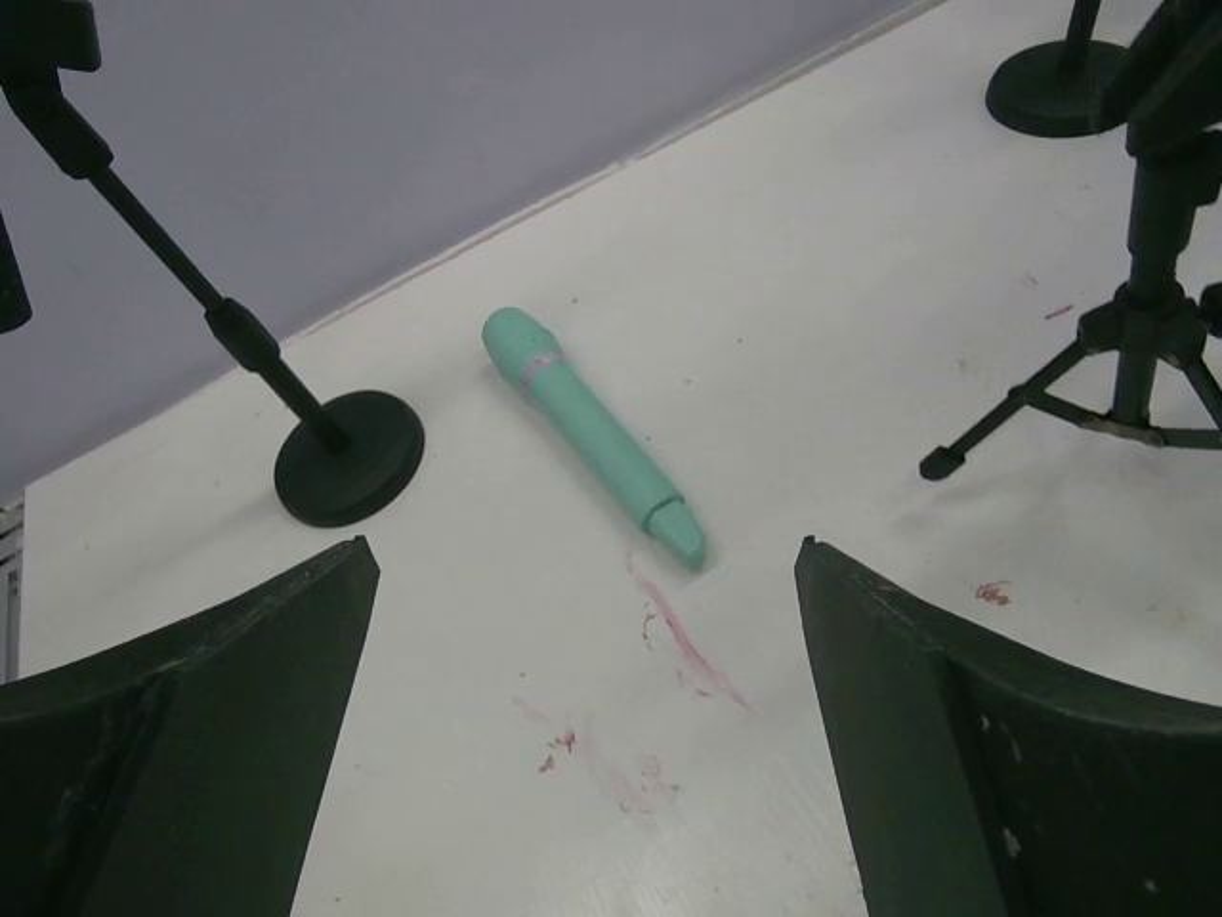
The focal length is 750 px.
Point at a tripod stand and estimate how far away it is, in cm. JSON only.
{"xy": [1169, 90], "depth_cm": 21.4}
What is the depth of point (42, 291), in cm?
53.4
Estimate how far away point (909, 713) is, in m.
0.09
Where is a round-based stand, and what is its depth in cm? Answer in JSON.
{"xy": [329, 488], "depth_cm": 50.5}
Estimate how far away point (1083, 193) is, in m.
0.52
